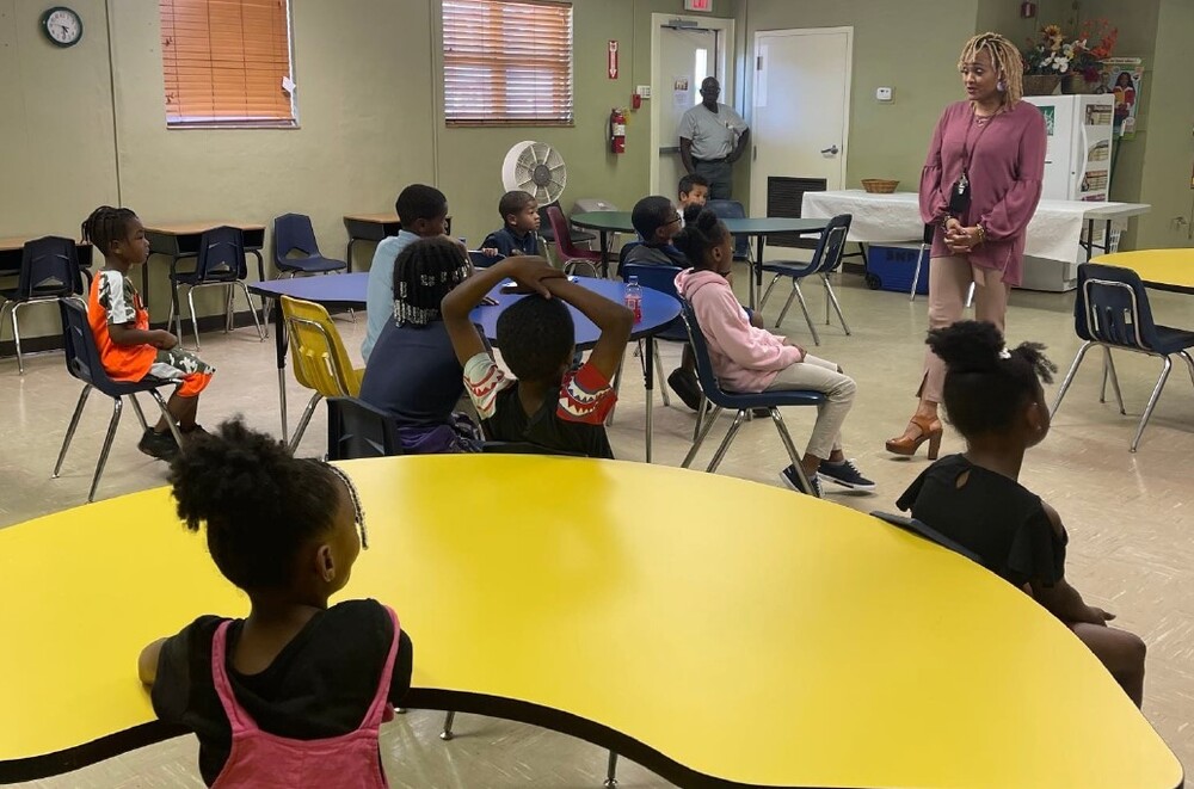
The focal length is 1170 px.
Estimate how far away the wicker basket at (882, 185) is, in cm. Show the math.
Edge pixels: (861, 183), (899, 183)
Real span ≈ 31.3 cm
Apparent span = 899 − 861 = 38 px
Distance from the camera = focal length × real span / apparent span = 1170 × 31.3 / 38 = 963.7 cm
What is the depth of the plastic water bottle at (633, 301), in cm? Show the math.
Edge pixels: (635, 275), (636, 323)
Real span ≈ 16.9 cm
Apparent span = √((636 − 635)² + (323 − 275)²) = 48 px
Distance from the camera = focal length × real span / apparent span = 1170 × 16.9 / 48 = 411.9 cm
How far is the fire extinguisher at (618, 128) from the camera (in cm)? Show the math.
Edge pixels: (618, 108), (615, 154)
Real span ≈ 38.8 cm
Apparent span = √((618 − 615)² + (154 − 108)²) = 46 px
Distance from the camera = focal length × real span / apparent span = 1170 × 38.8 / 46 = 986.9 cm
